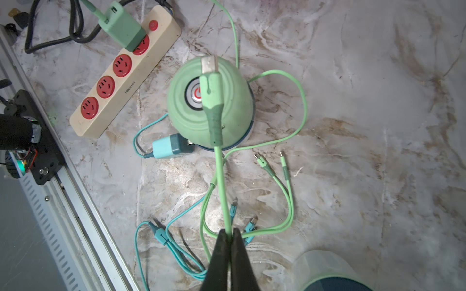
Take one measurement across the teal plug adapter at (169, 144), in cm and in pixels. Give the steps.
Real span ≈ 2.9 cm
Opposite edges: (168, 136), (173, 157)
Span in the image = sqrt((173 - 168)^2 + (157 - 136)^2) = 22 px
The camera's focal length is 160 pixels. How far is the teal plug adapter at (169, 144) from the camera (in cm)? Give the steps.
Depth = focal length * real span / span in the image = 160 * 2.9 / 22 = 21.1 cm
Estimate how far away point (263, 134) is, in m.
0.240
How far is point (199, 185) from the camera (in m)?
0.255
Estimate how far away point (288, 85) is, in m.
0.236
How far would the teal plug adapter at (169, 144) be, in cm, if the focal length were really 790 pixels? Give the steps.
Depth = focal length * real span / span in the image = 790 * 2.9 / 22 = 104.1 cm
